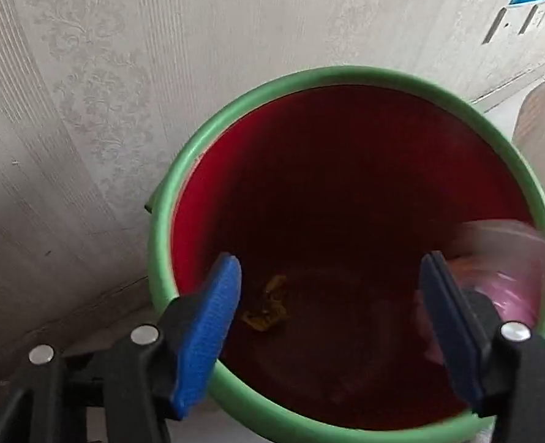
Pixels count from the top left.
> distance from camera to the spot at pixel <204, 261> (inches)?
10.3 inches
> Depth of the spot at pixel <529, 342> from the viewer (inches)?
2.5 inches
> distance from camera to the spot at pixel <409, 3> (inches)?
14.8 inches
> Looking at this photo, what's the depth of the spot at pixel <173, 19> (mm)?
253 millimeters
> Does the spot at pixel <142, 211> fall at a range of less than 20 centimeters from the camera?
No
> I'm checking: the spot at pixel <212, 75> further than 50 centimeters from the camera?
No
